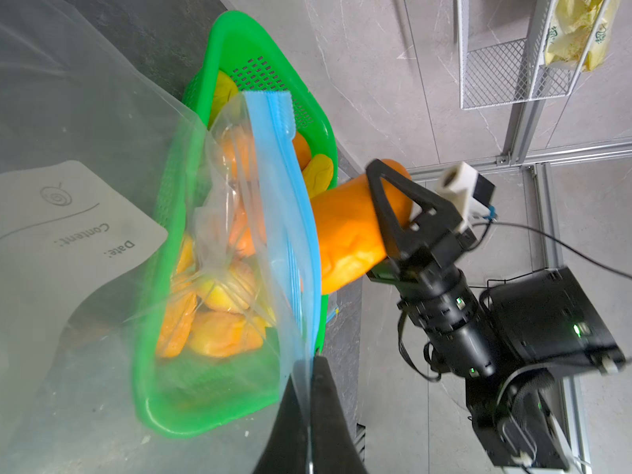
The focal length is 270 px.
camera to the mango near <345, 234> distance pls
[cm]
Approx. 20.4cm.
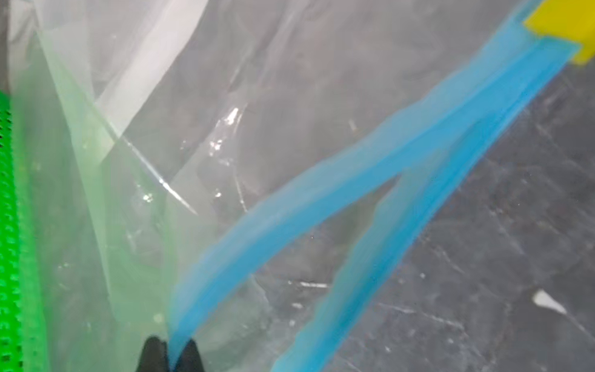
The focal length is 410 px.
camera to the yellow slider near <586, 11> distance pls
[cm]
Approx. 17.2cm.
